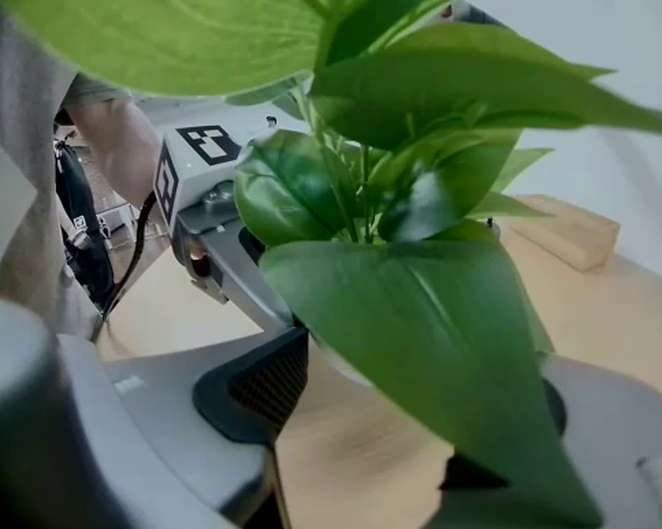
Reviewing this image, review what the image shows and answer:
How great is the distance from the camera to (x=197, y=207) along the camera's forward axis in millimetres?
146

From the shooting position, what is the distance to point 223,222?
0.463ft

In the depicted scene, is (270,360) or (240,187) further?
(240,187)

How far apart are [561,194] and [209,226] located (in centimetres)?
63.7

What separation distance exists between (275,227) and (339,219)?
0.030 meters

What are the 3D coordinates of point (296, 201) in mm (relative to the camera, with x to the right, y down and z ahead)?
(-17, -28, 93)

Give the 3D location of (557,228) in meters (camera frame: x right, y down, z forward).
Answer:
(0.401, -0.050, 0.231)

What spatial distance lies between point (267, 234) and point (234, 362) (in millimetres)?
59

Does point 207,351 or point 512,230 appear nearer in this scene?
point 207,351

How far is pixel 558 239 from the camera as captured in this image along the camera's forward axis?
231mm

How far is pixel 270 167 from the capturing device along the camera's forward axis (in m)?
0.091

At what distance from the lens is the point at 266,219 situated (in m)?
0.096

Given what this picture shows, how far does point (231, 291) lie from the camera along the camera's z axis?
12.7cm

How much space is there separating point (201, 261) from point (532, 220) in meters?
0.525

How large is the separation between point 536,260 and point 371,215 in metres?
0.374

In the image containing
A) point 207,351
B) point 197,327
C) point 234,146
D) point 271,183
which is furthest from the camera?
point 197,327

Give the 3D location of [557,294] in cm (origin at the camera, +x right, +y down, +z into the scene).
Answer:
(30.5, 5.6, 18.3)

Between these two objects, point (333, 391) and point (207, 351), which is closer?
point (207, 351)

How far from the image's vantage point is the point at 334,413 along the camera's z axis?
6.34 inches

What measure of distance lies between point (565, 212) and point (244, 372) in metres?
0.502

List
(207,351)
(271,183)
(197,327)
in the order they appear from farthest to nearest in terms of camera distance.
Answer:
(197,327) → (271,183) → (207,351)

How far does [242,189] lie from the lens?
97 mm

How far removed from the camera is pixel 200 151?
0.461ft
